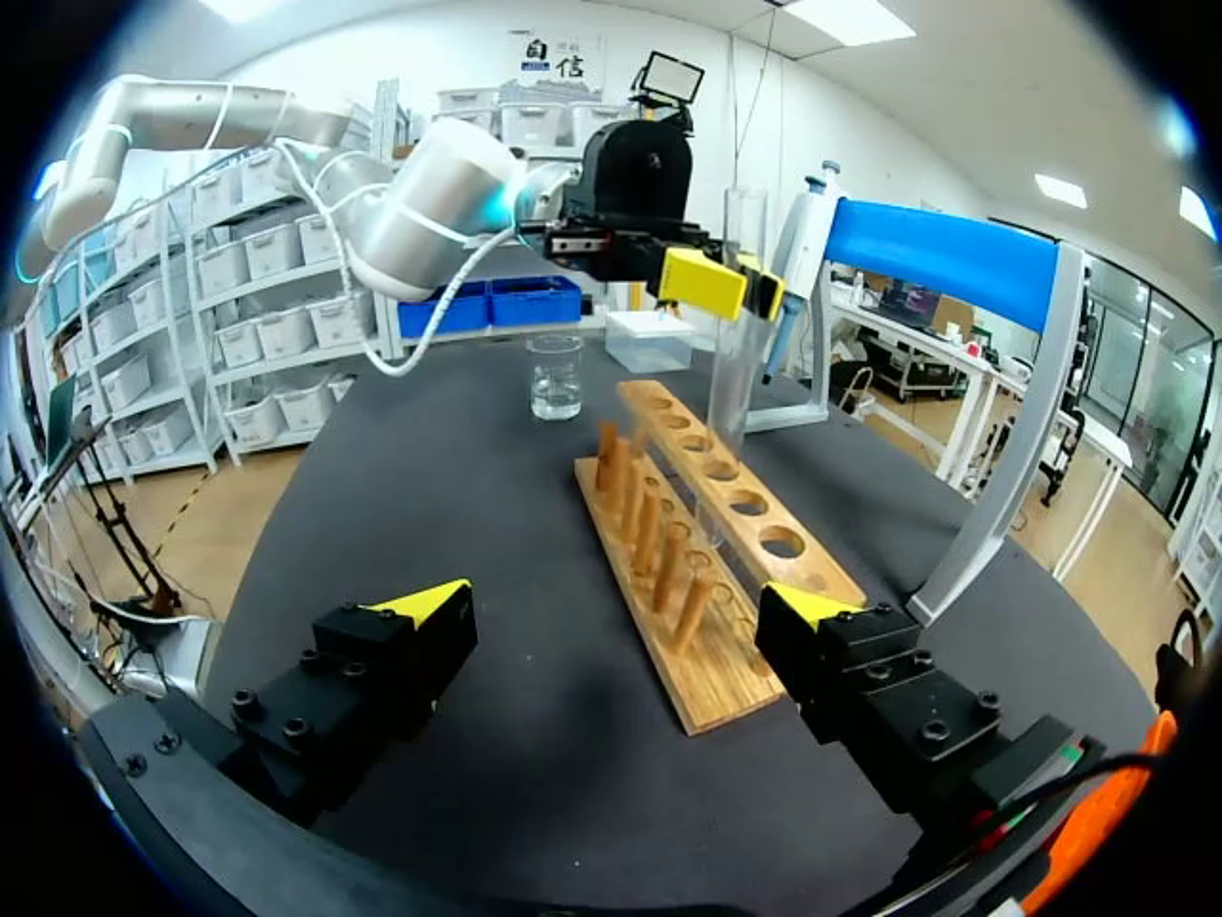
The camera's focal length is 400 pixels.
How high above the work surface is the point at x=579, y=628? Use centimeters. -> about 0.0 centimetres
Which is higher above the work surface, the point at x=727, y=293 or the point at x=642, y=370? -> the point at x=727, y=293
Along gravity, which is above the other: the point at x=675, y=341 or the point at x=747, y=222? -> the point at x=747, y=222
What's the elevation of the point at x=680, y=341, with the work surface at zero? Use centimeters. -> about 4.4 centimetres
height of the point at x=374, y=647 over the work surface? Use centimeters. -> about 13.9 centimetres
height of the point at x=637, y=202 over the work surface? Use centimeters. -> about 22.3 centimetres
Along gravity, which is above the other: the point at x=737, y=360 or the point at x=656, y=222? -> the point at x=656, y=222
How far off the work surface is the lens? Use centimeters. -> about 20.4 centimetres
